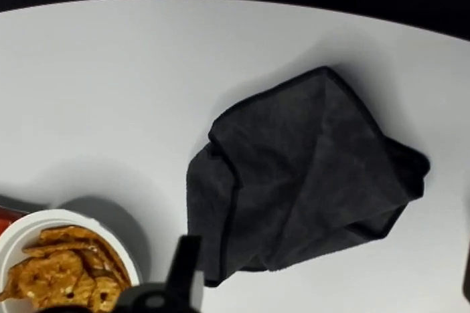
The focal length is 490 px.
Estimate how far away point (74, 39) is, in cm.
47.5
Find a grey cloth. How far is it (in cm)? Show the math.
Location: (303, 184)
Opposite edges: (275, 87), (325, 253)
Size in pixels = √((325 − 275)² + (253 − 87)²) = 173 px
Real size ≈ 14.9 cm
Distance = focal length × real size / size in pixels = 490 × 14.9 / 173 = 42.2 cm
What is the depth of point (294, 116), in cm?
40.6
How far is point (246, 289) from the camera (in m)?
0.463
